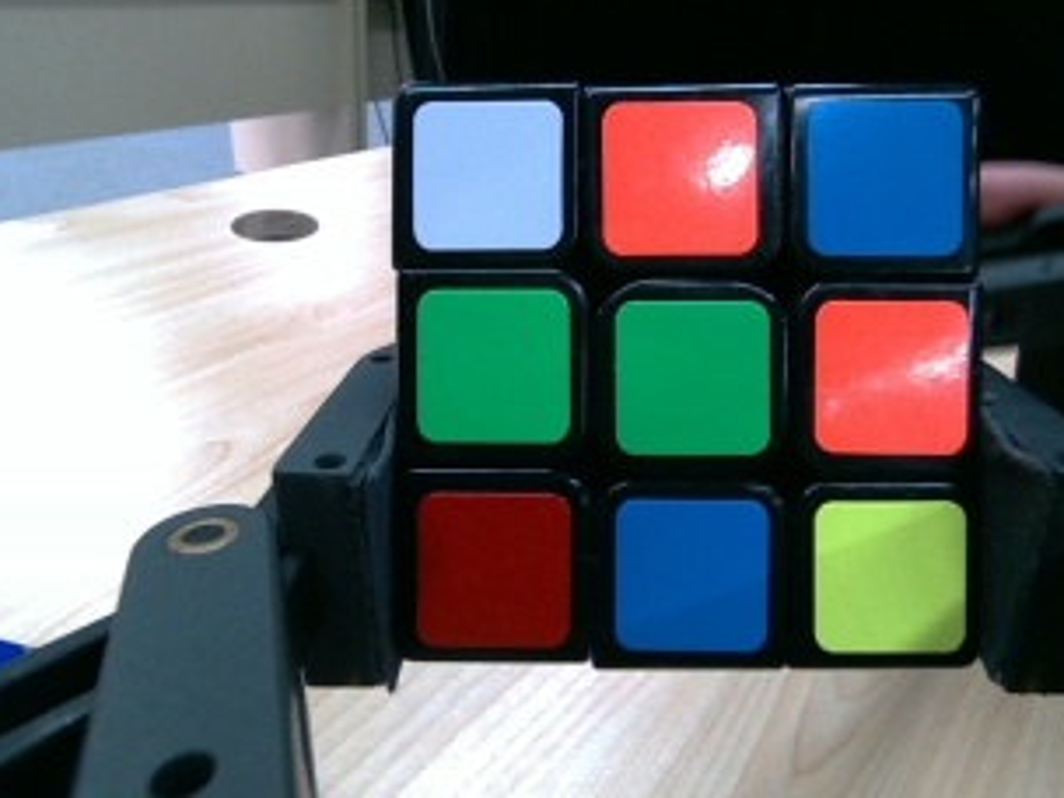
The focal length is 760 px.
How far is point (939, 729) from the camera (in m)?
0.220
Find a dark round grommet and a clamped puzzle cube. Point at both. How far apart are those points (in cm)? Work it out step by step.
Dark round grommet: at (271, 225), depth ≈ 45.2 cm
Clamped puzzle cube: at (684, 250), depth ≈ 7.5 cm
Gap in the image plane ≈ 21.1 cm
Depth gap = 45.2 − 7.5 = 37.7 cm
Distance = √(gap in the image plane² + depth gap²) = √(21.1² + 37.7²) = 43.2 cm
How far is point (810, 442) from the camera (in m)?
0.076
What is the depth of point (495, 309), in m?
0.076
